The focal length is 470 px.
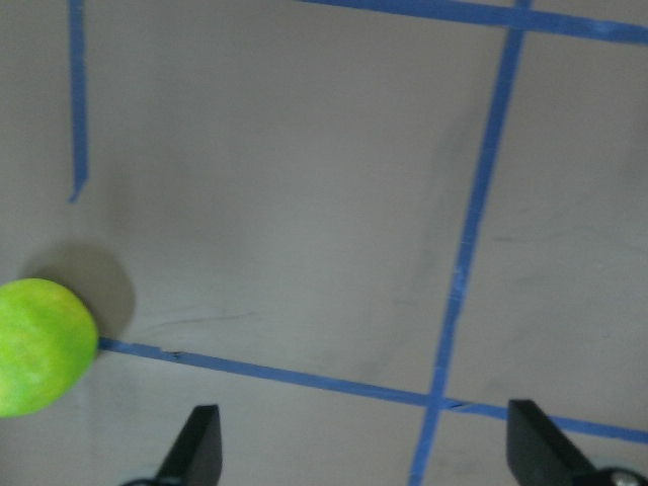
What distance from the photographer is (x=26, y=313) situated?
0.284 meters

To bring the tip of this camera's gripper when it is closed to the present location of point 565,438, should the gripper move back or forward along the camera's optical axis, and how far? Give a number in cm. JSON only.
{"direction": "back", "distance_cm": 4.1}

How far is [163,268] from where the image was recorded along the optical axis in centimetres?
30.7

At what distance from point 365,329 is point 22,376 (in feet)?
0.675

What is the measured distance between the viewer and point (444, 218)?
277 millimetres

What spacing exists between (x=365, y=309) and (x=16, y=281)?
0.737ft

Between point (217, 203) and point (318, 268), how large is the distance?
75 mm

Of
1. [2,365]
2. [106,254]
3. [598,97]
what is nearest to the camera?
[598,97]

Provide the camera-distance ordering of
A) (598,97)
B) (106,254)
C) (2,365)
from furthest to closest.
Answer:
(106,254) → (2,365) → (598,97)

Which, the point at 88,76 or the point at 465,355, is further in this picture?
the point at 465,355

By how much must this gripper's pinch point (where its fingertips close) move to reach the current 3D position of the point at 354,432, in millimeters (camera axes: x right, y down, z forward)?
(8, 75, 168)

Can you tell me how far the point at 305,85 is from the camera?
26.3 centimetres

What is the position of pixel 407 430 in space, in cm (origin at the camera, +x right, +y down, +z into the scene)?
(5.6, 12.9, 32.4)

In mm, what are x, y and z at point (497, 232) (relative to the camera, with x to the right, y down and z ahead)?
(101, -6, 277)

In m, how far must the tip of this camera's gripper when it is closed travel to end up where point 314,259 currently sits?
0.143

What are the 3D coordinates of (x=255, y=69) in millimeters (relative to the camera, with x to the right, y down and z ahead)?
(-39, -97, 264)

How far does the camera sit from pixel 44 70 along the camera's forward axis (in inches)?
10.88

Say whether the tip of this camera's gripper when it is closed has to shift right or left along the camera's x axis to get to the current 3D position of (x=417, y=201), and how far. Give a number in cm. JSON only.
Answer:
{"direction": "right", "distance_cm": 4.2}

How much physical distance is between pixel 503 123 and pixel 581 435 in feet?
0.701

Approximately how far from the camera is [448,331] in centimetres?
29.9

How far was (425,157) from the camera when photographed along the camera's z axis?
26.8 cm

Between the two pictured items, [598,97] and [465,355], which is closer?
[598,97]

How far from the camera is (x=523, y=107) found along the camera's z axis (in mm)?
255

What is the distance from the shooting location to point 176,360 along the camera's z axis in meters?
0.326

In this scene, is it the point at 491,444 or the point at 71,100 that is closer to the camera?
the point at 71,100

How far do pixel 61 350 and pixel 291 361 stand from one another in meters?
0.141

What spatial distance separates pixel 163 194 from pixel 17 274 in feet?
0.414
